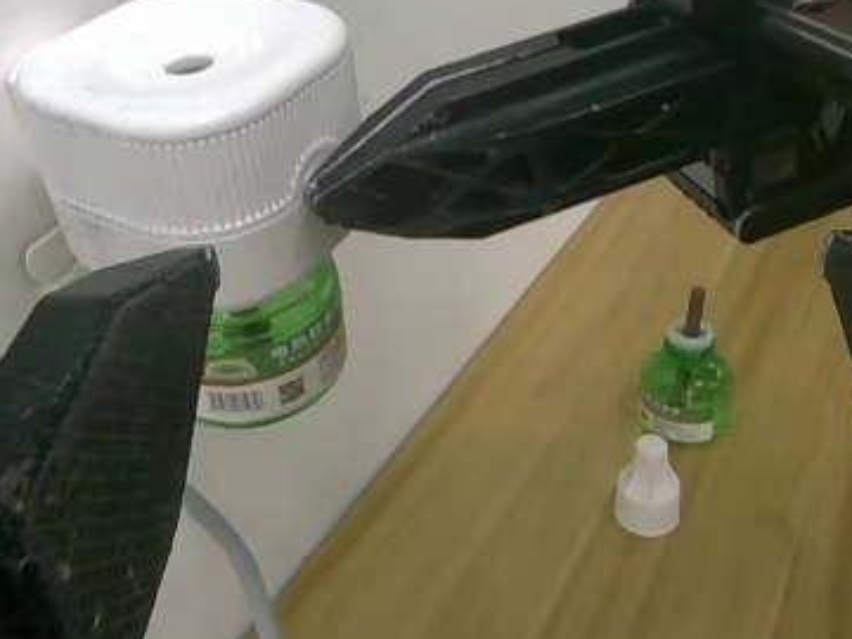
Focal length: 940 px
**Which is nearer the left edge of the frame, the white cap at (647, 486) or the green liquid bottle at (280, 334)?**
the green liquid bottle

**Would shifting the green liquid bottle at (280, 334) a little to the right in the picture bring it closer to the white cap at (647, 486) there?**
yes

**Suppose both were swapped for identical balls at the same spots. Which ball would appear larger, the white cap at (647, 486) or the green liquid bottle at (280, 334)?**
the green liquid bottle

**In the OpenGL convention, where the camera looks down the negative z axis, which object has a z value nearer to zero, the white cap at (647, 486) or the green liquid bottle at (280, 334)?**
the green liquid bottle

